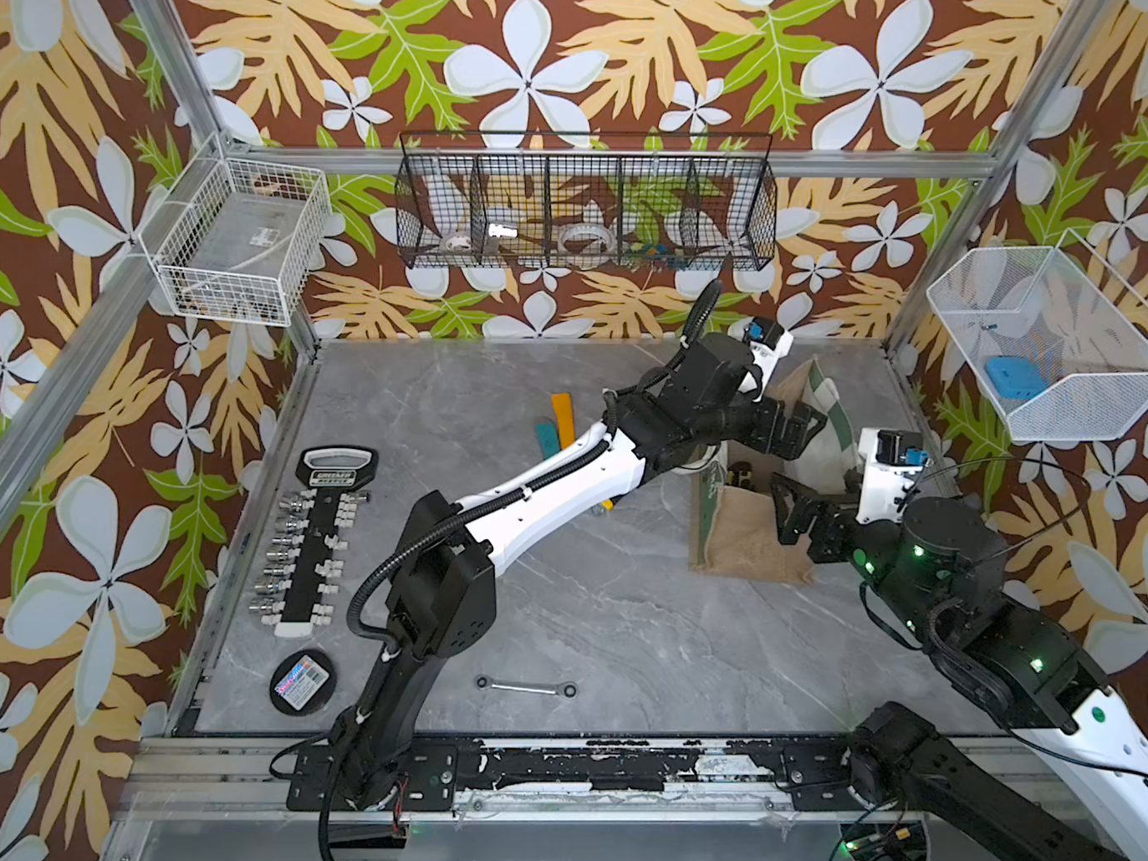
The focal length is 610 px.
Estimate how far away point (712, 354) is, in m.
0.60
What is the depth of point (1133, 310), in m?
0.72
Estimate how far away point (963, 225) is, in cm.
102.2
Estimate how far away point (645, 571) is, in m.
0.93
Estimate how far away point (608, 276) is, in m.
1.14
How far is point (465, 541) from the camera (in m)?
0.53
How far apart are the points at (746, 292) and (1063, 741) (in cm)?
87.4
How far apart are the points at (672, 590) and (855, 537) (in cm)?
38.5
